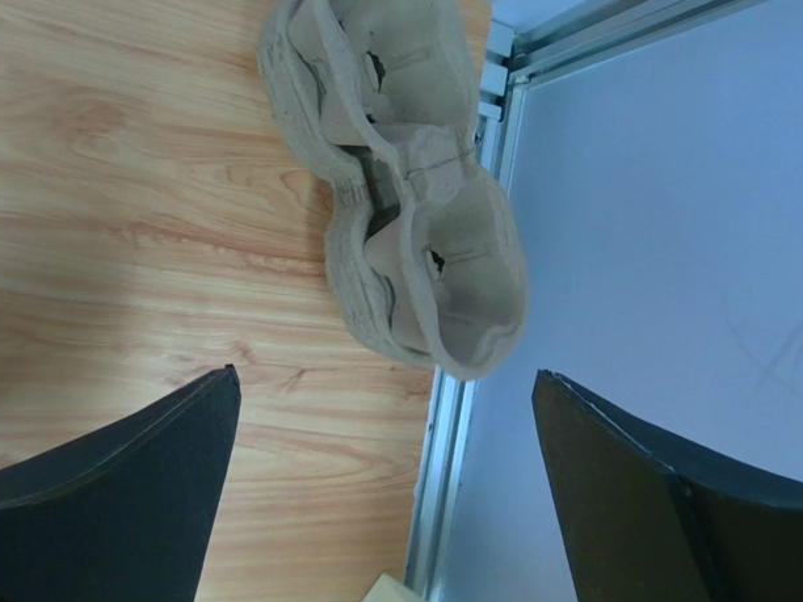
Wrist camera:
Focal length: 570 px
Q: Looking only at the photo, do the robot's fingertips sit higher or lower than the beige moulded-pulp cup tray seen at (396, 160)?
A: The robot's fingertips are lower in the photo.
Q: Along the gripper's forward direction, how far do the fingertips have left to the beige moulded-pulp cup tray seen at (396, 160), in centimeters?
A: Only counting the approach direction, the beige moulded-pulp cup tray seen at (396, 160) is forward of the fingertip plane by 15.3 cm.
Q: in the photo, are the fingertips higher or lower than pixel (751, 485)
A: The fingertips are higher in the photo.
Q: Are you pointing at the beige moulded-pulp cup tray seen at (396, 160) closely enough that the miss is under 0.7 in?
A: No
